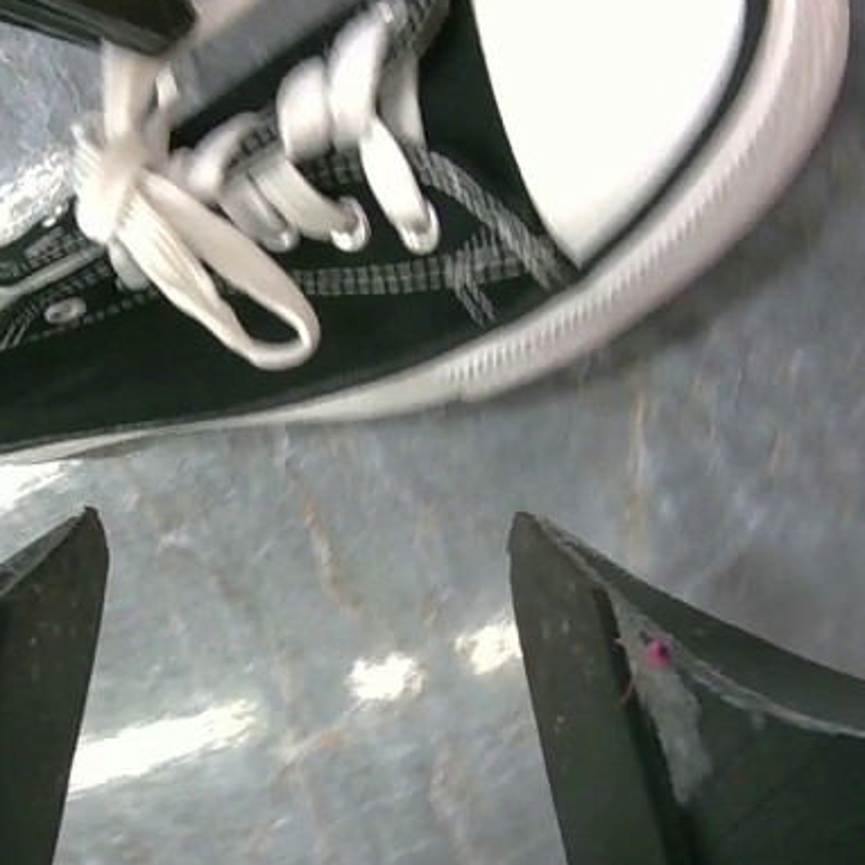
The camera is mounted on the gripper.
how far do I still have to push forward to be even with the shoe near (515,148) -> roughly 0.063 m
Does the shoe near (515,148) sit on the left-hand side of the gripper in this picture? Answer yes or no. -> no
